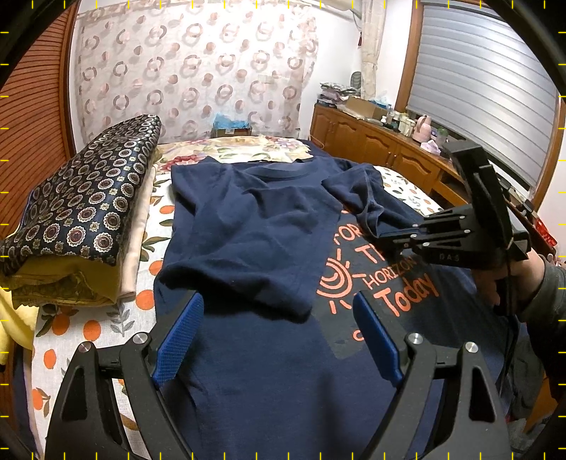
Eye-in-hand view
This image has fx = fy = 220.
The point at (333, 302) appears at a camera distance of 18.3 cm.
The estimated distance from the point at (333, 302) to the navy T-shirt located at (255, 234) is 9.6 cm.
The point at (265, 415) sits 10.6 cm from the camera.
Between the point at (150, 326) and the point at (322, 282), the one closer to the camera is the point at (150, 326).
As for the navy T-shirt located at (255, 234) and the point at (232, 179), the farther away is the point at (232, 179).
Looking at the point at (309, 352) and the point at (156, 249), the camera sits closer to the point at (309, 352).
